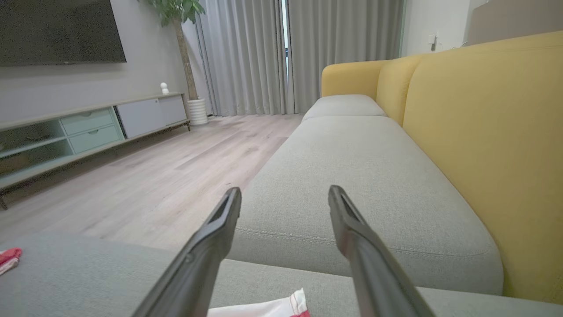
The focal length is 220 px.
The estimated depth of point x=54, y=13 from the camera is 1.57 m.
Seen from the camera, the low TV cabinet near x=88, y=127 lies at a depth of 1.71 m.
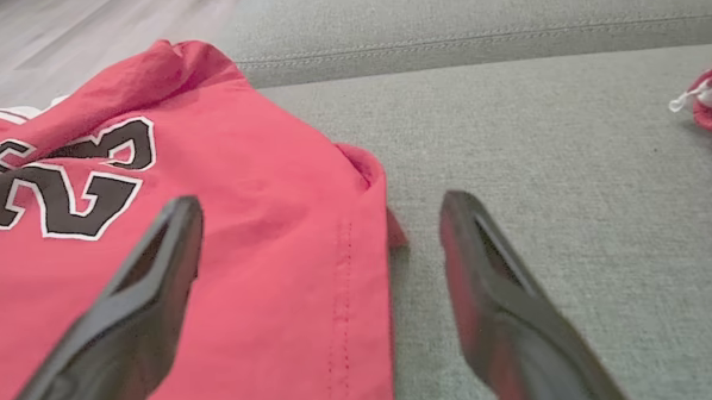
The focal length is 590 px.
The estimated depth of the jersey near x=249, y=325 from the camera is 0.21 m.
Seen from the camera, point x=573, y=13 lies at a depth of 0.51 m.
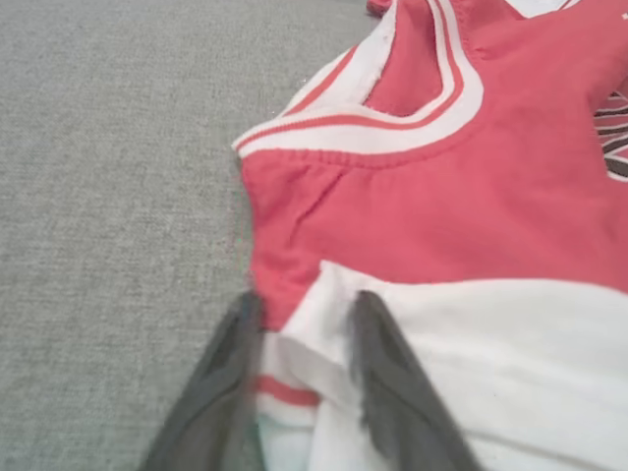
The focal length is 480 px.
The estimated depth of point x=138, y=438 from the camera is 0.09 m.
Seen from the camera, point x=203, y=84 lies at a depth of 0.19 m.
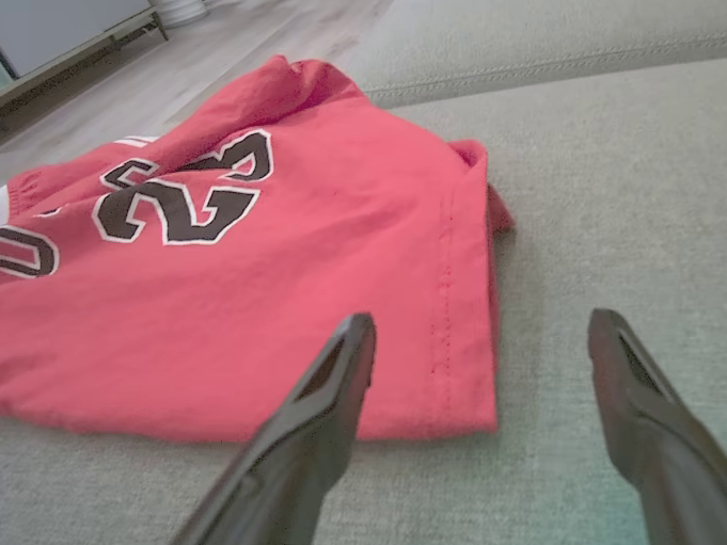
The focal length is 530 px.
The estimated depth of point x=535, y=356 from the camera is 0.17 m.
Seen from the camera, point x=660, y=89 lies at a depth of 0.30 m.
